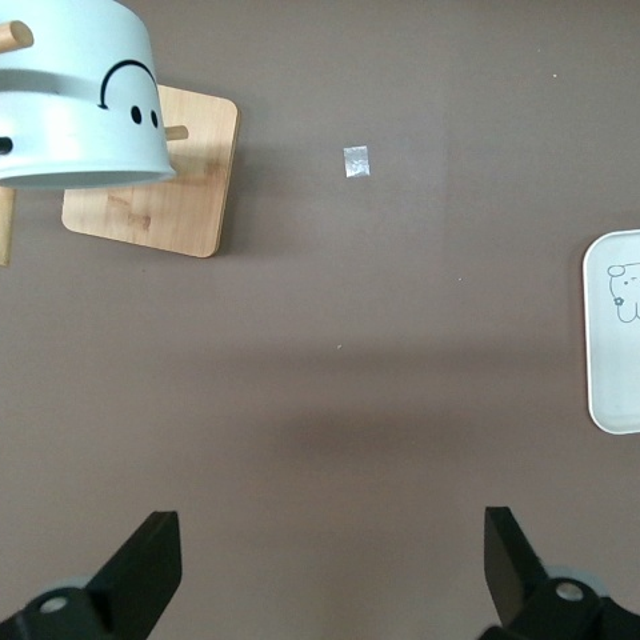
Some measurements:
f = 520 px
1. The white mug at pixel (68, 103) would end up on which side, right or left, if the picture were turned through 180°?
right
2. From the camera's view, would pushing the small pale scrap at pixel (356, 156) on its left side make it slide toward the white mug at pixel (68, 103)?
no
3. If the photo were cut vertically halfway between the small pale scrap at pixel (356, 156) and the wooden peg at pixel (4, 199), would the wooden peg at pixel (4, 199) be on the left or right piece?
left
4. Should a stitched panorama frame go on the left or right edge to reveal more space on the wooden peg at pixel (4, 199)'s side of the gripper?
left
